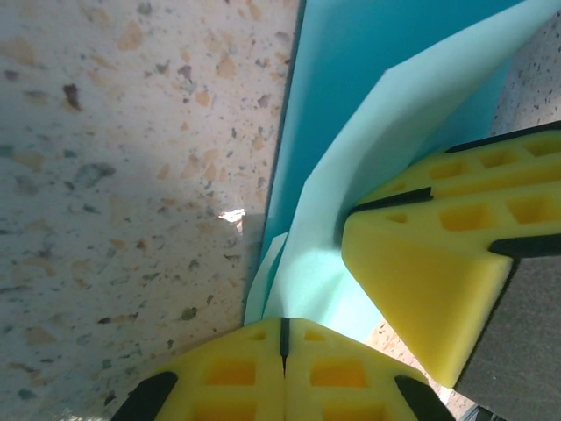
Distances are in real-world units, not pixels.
Tell me the distance between point <288, 82> and point <496, 159>. Tell me briefly.
Answer: That's roughly 6 centimetres.
Please tell me the depth of point <445, 227> as seen from the camera. Tell me briefly.
Answer: 8 centimetres or so.
Is point <106, 267> at less than 10 centimetres from the camera? Yes or no?
Answer: yes
What's the depth to point <545, 82>? Tell me briefly.
Answer: 14 centimetres, roughly.
Next, the distance between point <250, 67> and point <545, 82>. Tell me briefly.
Answer: About 14 centimetres, straight-line.
I'm wondering how far point <445, 227> is from point <106, 267>. Tell me briefly.
Answer: I'd say 7 centimetres.
